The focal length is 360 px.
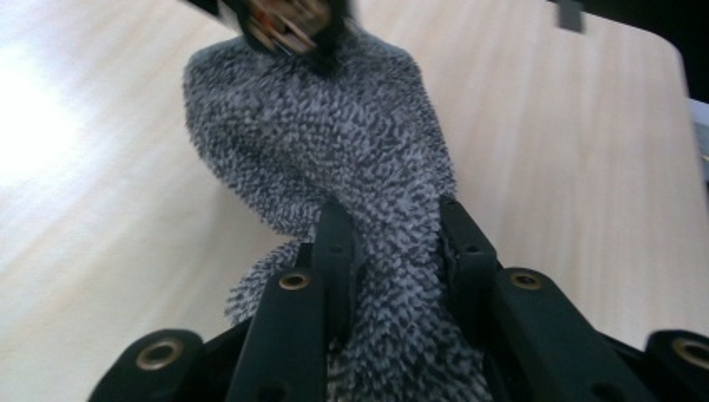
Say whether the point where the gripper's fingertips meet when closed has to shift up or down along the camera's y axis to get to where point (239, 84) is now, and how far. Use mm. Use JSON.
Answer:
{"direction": "up", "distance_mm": 40}

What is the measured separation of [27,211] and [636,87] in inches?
14.61

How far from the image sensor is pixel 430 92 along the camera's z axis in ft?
0.750

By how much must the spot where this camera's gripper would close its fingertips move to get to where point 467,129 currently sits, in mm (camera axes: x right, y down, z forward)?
(57, -50, 101)

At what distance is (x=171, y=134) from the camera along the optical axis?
0.187 metres

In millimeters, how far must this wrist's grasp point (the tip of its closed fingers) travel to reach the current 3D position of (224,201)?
90

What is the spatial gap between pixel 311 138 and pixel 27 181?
0.505ft

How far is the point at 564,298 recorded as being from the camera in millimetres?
65

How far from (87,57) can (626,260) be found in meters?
0.313

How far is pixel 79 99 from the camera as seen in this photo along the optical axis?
0.631 ft

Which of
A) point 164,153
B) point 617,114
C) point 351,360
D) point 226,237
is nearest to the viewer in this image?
point 351,360

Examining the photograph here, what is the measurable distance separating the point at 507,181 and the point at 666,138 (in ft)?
0.422

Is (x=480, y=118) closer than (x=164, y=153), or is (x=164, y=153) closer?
(x=164, y=153)

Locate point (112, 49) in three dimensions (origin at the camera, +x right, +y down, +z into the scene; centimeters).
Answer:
(-14.5, -9.1, 21.6)

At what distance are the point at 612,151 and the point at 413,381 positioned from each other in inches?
8.55

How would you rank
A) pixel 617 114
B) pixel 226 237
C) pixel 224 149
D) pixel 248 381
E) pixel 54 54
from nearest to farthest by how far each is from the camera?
pixel 248 381, pixel 224 149, pixel 226 237, pixel 54 54, pixel 617 114

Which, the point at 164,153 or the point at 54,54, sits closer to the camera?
the point at 164,153

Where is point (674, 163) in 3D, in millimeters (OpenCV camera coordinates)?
(197, -24, 221)

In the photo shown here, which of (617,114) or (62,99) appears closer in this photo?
(62,99)

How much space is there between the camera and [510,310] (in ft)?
0.207

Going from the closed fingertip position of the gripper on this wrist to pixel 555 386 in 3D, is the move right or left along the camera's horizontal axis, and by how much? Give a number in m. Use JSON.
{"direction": "right", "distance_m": 0.017}

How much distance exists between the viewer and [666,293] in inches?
6.71

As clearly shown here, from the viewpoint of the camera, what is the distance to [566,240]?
0.181 m

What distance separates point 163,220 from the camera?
0.161 meters

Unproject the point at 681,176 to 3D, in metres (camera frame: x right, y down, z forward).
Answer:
(0.195, -0.015, 0.215)

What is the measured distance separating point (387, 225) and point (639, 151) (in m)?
0.219

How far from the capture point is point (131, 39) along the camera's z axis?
223 mm
